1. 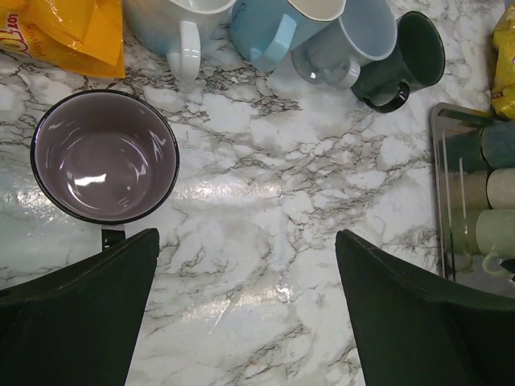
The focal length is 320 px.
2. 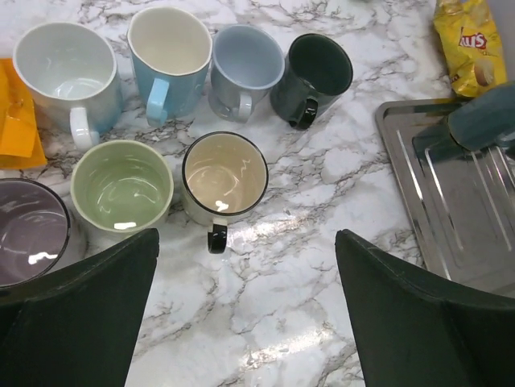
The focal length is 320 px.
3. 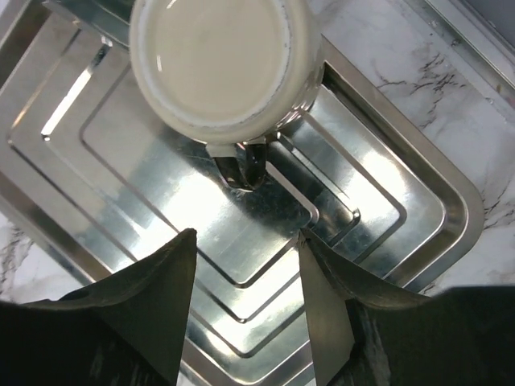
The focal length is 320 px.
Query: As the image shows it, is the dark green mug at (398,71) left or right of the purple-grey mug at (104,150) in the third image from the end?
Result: right
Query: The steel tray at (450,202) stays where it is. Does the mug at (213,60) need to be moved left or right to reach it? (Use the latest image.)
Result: right
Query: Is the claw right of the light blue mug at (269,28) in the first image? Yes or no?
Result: no
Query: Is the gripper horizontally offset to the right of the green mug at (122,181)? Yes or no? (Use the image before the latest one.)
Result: yes
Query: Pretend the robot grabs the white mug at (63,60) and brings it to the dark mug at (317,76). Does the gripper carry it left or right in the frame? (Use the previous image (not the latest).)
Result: right
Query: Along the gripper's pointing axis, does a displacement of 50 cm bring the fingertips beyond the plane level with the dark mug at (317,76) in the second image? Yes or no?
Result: yes
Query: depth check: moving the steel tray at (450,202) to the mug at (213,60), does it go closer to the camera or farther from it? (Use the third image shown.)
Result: closer
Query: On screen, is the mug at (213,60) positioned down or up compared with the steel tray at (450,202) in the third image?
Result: up
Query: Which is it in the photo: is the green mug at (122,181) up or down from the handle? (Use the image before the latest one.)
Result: down
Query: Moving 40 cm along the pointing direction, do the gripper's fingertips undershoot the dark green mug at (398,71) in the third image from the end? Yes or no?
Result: no
